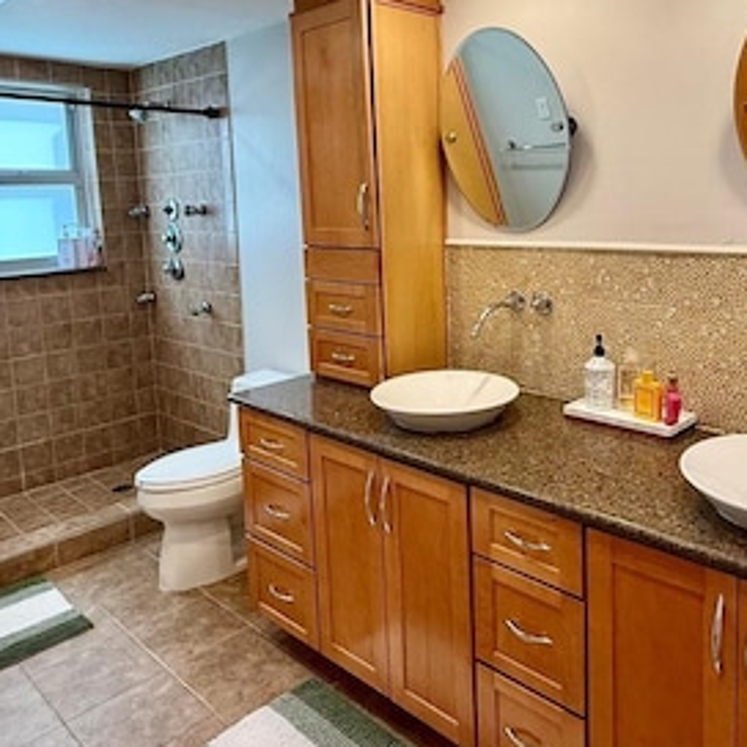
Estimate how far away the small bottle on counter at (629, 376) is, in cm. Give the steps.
Opposite edges: (628, 347), (628, 412)
Physical size ~ 17.9 cm
Size in the image = 412 - 347 = 65 px
Focal length ~ 730 px
Distance = focal length * physical size / size in the image = 730 * 17.9 / 65 = 201.0 cm
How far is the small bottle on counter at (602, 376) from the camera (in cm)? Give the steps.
Opposite edges: (601, 333), (598, 409)
Physical size ~ 20.8 cm
Size in the image = sqrt((601 - 598)**2 + (409 - 333)**2) = 76 px
Distance = focal length * physical size / size in the image = 730 * 20.8 / 76 = 199.8 cm
